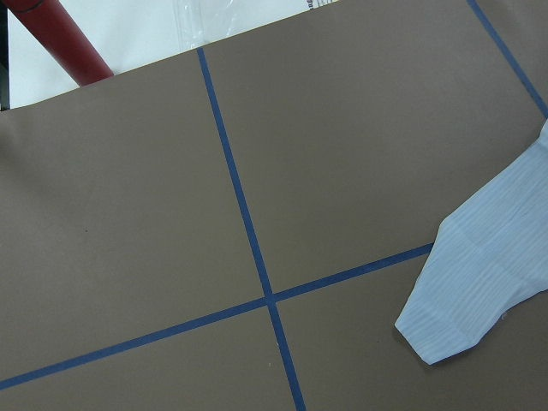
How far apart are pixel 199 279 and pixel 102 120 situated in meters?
0.292

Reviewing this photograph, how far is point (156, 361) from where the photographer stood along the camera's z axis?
45.8 cm

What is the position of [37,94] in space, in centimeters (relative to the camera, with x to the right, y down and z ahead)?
(-43.6, -20.9, 73.1)

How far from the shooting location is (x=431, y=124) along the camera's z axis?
51.7cm

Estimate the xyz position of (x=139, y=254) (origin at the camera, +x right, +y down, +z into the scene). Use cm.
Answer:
(-17.1, 6.0, 50.7)

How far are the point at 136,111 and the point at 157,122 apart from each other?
0.040 meters

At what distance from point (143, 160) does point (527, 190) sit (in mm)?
491

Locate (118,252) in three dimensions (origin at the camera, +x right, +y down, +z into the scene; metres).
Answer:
(-0.200, 0.057, 0.512)

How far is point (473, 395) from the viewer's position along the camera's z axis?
0.405 m

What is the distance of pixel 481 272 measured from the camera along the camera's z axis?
1.452 ft

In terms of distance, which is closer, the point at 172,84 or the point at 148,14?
the point at 172,84

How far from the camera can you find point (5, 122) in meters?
0.613

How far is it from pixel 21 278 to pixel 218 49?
1.391 feet

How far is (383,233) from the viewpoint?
477mm

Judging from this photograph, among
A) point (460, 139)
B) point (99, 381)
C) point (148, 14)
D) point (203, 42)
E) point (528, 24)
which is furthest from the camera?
point (148, 14)

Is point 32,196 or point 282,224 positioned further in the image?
point 32,196

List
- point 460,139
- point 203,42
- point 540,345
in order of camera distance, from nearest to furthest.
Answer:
point 540,345 < point 460,139 < point 203,42

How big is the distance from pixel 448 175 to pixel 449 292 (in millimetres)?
145

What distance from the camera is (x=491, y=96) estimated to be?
52.0cm

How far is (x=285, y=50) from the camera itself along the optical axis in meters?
0.591

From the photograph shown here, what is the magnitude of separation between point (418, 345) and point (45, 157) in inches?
21.92

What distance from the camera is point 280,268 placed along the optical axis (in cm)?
47.8
